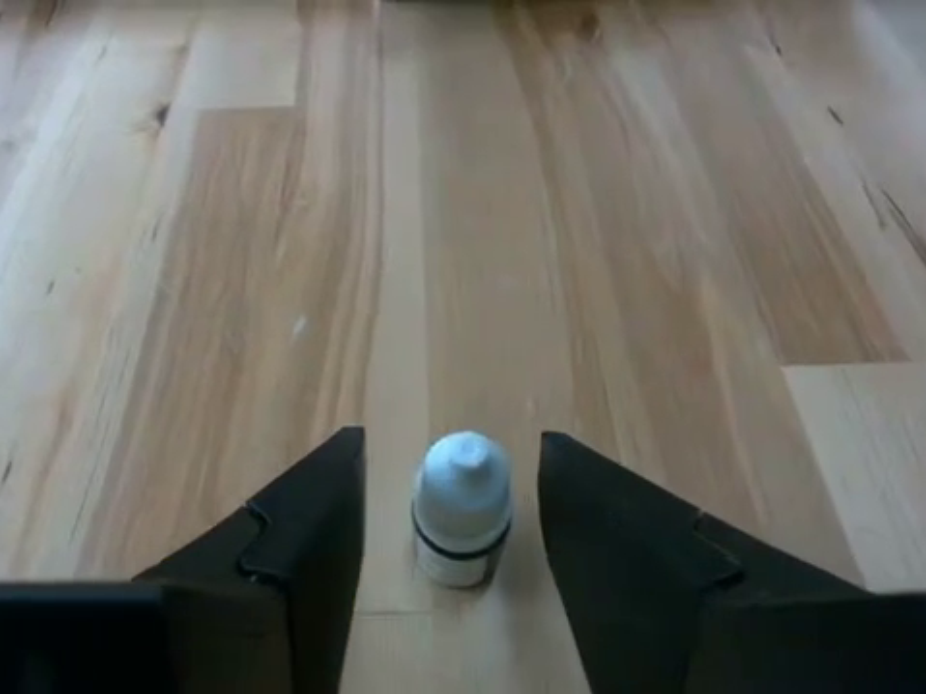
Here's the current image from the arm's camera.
Q: TCP to the small bottle, side/vertical/depth components? Reply in plain English.
A: The move is 0.1 in to the left, 0.1 in down and 0.4 in back.
